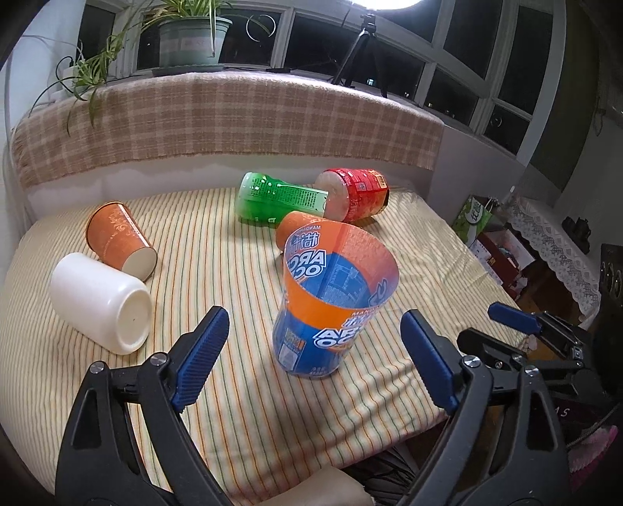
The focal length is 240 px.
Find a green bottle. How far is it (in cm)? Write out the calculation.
Position in the image: (264, 199)
Edges: (238, 192), (323, 214)
Apparent size = sqrt((323 - 238)^2 + (214 - 192)^2) = 88 px
Real size ≈ 11.1 cm
Distance = focal length * real size / apparent size = 240 * 11.1 / 88 = 30.3 cm
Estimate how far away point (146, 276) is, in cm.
21.9
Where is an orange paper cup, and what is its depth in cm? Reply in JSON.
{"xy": [115, 238], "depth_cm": 18.3}
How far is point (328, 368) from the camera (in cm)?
16.7
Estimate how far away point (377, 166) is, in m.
0.48
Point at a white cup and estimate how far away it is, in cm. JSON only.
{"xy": [126, 311], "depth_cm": 14.0}
